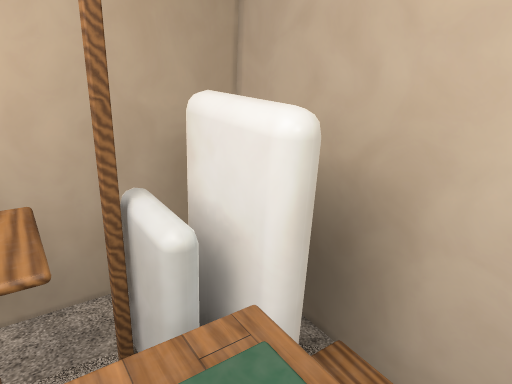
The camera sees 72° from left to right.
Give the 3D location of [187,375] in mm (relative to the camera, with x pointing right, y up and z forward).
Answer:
(-144, -385, 738)

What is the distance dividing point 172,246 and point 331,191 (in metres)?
0.878

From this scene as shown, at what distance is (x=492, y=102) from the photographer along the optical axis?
1087 mm

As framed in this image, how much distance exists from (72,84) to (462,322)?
1.955m

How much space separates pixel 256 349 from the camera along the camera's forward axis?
2.555ft

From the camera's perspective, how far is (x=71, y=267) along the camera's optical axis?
6.432 ft

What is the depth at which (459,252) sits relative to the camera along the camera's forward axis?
1.246 meters

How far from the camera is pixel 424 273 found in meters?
1.370

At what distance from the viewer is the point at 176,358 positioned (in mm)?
779

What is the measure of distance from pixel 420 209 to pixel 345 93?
23.00 inches

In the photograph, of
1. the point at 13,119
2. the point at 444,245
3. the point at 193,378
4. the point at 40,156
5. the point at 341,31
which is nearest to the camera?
the point at 193,378

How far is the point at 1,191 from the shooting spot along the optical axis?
1.659 metres

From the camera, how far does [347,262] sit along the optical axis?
169.2 centimetres

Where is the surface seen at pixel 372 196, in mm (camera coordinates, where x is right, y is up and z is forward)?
(500, -19, 1510)

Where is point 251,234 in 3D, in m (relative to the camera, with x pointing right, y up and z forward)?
(-0.015, -0.143, 1.187)

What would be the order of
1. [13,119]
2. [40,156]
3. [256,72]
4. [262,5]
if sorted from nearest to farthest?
[13,119], [40,156], [262,5], [256,72]

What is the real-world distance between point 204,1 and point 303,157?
54.84 inches

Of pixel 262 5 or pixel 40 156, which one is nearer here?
pixel 40 156

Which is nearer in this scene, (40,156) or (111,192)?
(111,192)

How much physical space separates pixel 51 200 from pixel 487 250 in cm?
192.4

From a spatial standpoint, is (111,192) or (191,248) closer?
(191,248)

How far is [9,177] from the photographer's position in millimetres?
1660

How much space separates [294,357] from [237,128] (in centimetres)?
69.7
